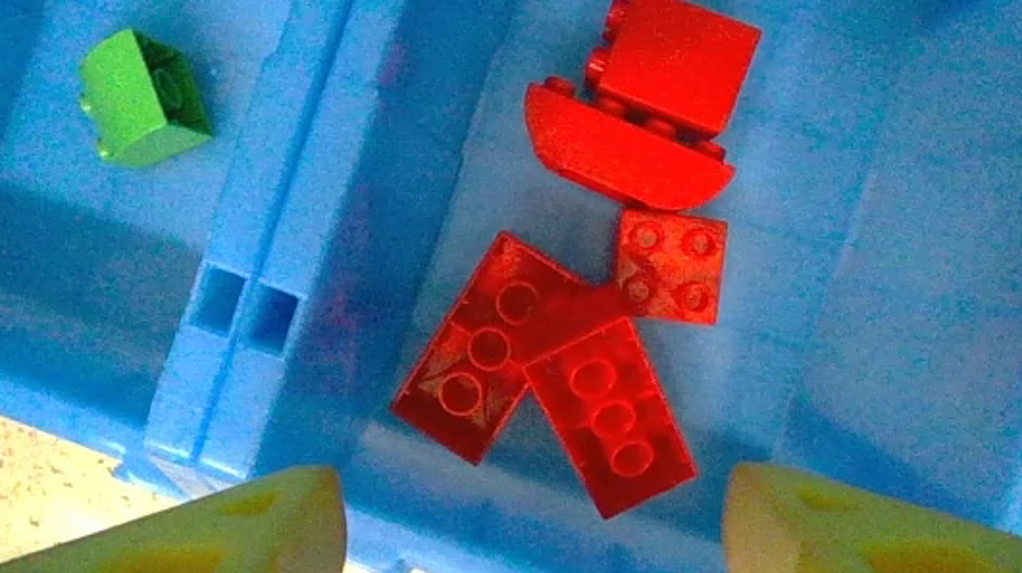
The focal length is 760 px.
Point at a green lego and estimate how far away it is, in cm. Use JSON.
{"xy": [141, 95], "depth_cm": 22.3}
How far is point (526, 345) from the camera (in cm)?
21.6
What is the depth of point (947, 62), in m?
0.212
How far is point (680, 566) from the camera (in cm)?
21.6
